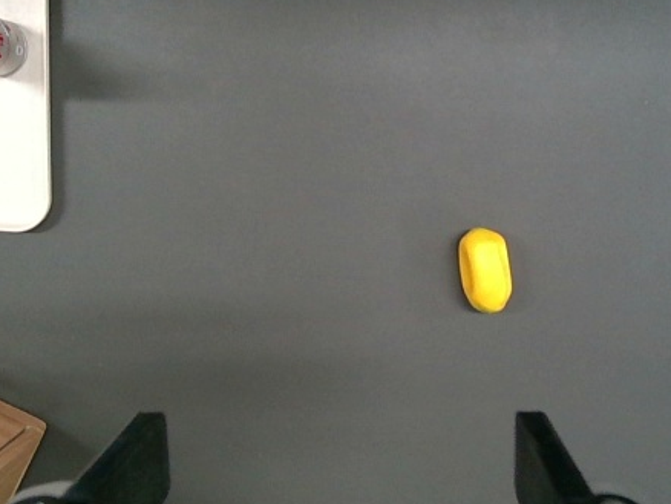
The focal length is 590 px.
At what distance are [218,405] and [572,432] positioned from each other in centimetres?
36.8

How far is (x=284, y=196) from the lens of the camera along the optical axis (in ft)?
1.892

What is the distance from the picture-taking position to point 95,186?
58.4 cm

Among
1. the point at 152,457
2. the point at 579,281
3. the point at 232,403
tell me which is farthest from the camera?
the point at 232,403

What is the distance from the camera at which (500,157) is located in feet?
1.835

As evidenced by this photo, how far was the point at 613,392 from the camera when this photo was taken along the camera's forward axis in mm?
600

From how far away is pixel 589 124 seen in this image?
549 millimetres

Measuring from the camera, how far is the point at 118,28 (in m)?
0.554

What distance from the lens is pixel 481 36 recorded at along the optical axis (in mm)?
539

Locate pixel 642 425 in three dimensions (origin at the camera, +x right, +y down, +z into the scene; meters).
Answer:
(0.321, 0.181, 0.605)

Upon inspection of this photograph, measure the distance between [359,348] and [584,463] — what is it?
26.9 cm

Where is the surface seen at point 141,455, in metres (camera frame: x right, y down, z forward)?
(-0.042, 0.044, 0.133)

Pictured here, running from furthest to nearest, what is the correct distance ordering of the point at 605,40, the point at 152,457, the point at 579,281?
the point at 579,281 > the point at 605,40 > the point at 152,457

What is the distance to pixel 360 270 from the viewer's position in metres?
0.587

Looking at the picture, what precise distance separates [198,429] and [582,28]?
55.2 cm

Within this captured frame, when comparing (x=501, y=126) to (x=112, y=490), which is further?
(x=501, y=126)

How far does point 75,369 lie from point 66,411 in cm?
4.7

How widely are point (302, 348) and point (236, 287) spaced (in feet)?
0.297

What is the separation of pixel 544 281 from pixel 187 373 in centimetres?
37.2

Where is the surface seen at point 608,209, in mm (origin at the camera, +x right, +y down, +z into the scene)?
(270, -42, 564)

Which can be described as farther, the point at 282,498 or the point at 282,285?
the point at 282,498

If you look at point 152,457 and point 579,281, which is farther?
point 579,281

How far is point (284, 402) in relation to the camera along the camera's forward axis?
24.31 inches
